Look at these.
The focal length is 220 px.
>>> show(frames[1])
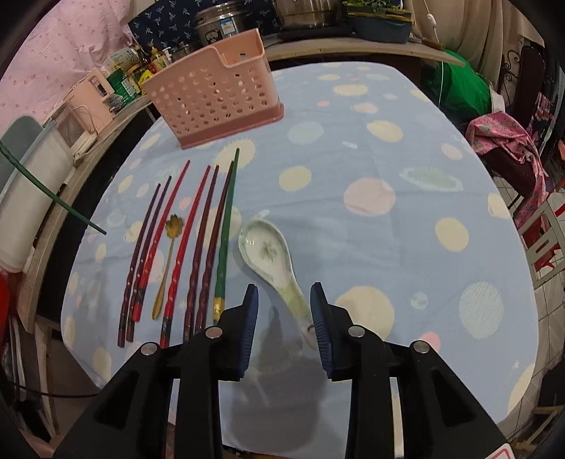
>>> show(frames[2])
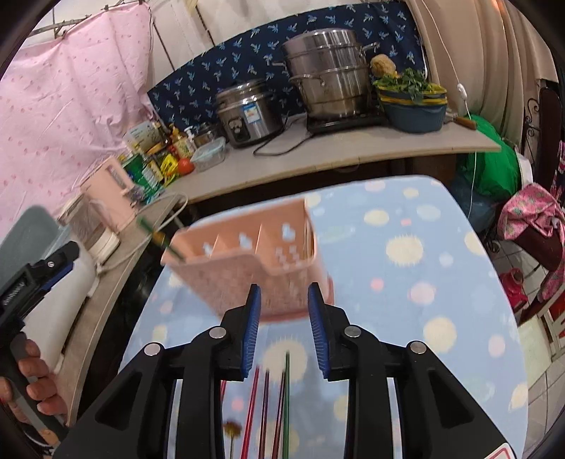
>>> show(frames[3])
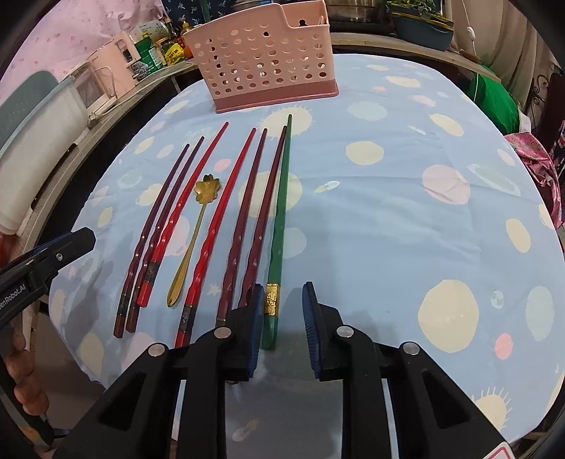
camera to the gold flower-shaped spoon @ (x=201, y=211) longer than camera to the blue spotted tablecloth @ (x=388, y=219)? Yes.
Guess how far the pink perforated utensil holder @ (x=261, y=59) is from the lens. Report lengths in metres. Around 0.205 m.
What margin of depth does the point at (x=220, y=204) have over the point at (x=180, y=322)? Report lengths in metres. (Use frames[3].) Around 0.046 m.
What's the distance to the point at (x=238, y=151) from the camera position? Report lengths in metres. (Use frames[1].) Around 0.273 m.
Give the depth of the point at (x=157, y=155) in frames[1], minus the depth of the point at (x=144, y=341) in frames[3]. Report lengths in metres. 0.225 m.
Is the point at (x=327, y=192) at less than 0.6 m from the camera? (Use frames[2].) Yes.
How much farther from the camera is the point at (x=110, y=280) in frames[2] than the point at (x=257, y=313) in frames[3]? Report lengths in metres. 0.322 m.
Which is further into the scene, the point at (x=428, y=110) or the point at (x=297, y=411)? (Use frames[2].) The point at (x=428, y=110).
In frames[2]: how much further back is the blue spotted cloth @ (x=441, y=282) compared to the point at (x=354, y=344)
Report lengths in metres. Around 0.171 m.
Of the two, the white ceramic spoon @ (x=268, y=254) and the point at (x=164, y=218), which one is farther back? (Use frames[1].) The point at (x=164, y=218).
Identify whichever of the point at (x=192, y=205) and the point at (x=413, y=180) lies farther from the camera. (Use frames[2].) The point at (x=192, y=205).
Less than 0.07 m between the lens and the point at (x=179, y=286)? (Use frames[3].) No.
